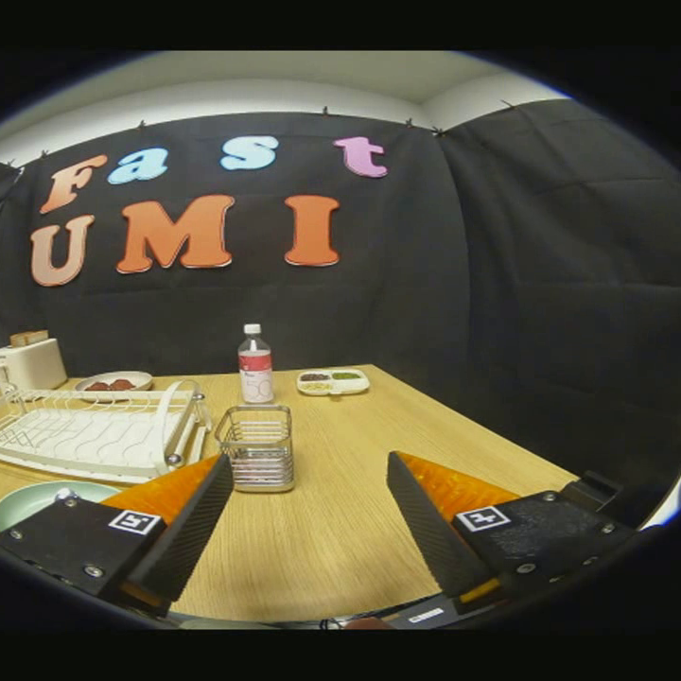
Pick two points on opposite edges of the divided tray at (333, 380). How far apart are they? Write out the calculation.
True size ~ 15.8 cm
Edge pixels: (296, 382), (369, 382)
Size in the image = 369 - 296 = 73 px
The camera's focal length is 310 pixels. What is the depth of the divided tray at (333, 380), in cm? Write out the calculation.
Depth = focal length * true size / size in the image = 310 * 15.8 / 73 = 67.1 cm
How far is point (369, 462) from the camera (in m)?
0.35
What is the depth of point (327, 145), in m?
0.75
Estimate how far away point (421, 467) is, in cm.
11.8
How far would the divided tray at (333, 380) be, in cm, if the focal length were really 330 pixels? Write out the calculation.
Depth = focal length * true size / size in the image = 330 * 15.8 / 73 = 71.4 cm
